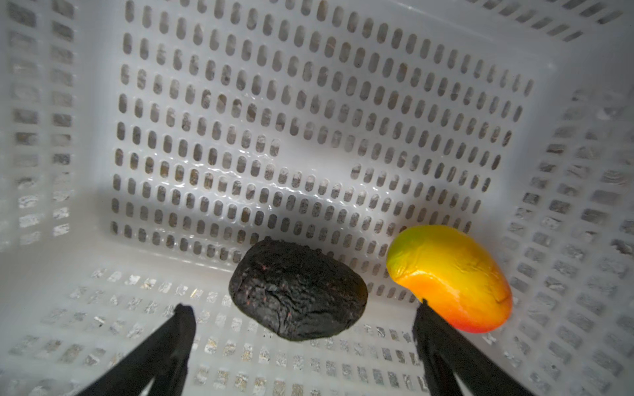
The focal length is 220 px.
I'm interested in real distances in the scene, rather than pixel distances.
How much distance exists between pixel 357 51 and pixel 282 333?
0.161 m

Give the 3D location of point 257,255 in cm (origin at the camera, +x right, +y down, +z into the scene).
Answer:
(-2.9, 3.5, 13.1)

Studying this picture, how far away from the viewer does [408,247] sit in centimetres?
13.5

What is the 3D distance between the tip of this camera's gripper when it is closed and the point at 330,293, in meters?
0.037

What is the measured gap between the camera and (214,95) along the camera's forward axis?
5.40 inches

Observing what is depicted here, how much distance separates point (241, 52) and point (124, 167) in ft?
0.336

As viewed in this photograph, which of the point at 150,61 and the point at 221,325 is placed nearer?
the point at 150,61

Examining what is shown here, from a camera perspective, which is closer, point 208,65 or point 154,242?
point 208,65

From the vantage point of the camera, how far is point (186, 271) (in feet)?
0.531

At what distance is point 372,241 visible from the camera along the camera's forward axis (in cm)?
16.6

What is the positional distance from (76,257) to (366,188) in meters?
0.195

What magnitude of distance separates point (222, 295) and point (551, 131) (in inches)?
9.74

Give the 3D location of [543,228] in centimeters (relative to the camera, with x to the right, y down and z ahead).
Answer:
(15.6, 2.3, 14.5)

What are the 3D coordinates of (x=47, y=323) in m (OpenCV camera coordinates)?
(-0.134, 0.064, 0.114)

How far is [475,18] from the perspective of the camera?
126mm

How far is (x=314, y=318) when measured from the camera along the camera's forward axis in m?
0.125

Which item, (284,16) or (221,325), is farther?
(221,325)

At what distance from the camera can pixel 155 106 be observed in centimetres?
13.7

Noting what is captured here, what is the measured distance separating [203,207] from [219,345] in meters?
0.090

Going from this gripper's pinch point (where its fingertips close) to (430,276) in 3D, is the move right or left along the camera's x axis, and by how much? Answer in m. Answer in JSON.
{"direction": "right", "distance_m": 0.075}

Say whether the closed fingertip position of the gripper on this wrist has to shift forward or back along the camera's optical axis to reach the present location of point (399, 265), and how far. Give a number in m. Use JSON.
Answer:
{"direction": "forward", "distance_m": 0.042}

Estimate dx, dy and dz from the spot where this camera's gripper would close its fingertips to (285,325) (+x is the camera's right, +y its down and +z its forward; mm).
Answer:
(-10, 20, 29)

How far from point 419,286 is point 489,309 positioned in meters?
0.039

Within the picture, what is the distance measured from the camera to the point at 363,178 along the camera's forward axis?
0.502 feet

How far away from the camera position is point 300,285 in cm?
12.3
